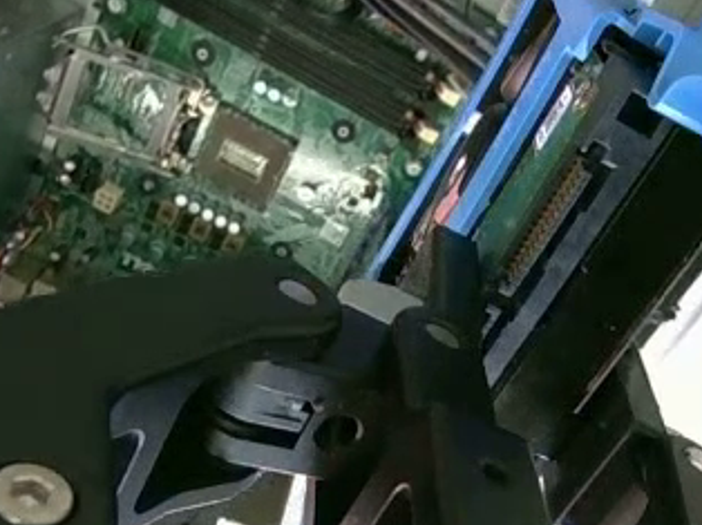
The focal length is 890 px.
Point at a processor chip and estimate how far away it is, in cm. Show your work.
Location: (242, 159)
Edge pixels: (206, 138), (282, 176)
Span in the image = sqrt((282 - 206)^2 + (176 - 138)^2) = 85 px
Physical span: about 4.1 cm
Depth = focal length * physical span / span in the image = 890 * 4.1 / 85 = 42.9 cm
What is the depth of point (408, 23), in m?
0.347
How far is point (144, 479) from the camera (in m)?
0.097
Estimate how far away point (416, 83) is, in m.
0.418
